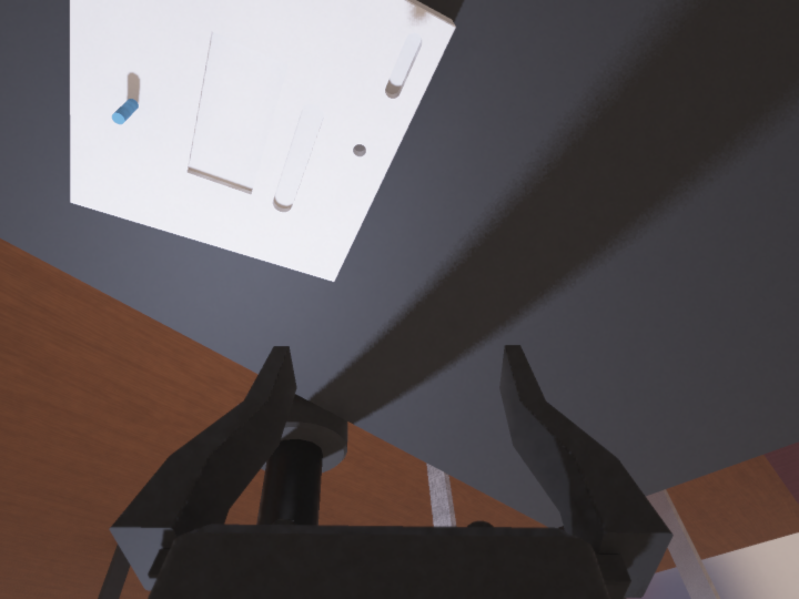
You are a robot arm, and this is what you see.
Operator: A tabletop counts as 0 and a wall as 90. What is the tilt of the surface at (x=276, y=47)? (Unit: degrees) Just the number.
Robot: 0
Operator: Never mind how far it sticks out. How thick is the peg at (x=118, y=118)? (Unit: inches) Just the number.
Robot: 0.2
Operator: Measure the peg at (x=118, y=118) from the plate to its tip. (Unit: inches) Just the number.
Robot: 0.7
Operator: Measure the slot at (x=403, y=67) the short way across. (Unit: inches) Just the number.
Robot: 0.3
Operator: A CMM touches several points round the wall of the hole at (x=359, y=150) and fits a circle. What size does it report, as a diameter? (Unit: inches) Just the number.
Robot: 0.3
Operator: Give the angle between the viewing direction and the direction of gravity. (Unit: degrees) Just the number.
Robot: 43
